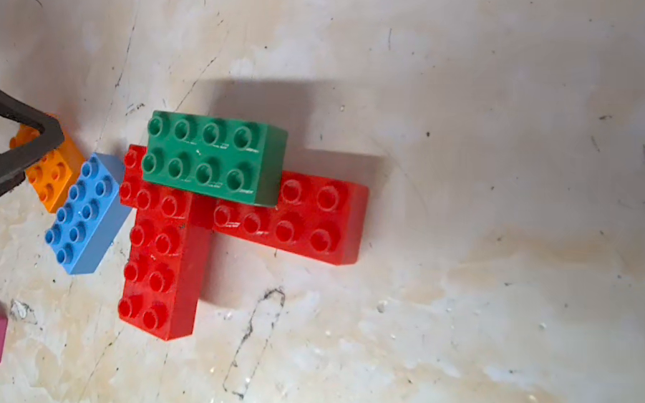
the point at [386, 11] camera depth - 22cm.
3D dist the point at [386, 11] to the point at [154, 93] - 13cm.
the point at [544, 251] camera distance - 19cm.
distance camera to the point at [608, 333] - 19cm.
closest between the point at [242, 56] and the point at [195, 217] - The point at [195, 217].
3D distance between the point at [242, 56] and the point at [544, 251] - 15cm.
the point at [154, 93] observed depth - 27cm.
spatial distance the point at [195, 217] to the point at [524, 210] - 13cm.
